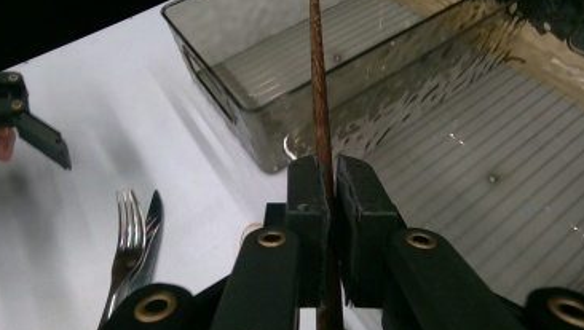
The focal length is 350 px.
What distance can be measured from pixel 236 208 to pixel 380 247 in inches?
7.83

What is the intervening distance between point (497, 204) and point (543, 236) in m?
0.03

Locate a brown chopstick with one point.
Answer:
(318, 70)

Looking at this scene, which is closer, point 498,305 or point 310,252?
point 498,305

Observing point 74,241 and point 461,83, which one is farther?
point 461,83

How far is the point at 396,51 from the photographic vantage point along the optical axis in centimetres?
25.3

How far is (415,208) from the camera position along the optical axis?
0.811 feet

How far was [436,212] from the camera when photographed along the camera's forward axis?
24.4cm

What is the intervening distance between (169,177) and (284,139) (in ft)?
0.35

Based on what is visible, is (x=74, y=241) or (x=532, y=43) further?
(x=532, y=43)

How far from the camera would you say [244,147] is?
0.929 ft

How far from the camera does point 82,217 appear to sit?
27.2cm

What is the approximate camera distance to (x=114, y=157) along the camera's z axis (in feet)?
0.99

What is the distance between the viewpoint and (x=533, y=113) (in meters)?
0.28

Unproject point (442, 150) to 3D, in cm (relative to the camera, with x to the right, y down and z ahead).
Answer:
(11.9, -1.1, 27.2)

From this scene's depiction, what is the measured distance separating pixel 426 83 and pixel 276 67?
0.15 m

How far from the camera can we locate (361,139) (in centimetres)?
25.6

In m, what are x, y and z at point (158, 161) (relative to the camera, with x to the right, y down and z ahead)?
(-0.113, -0.003, 0.295)
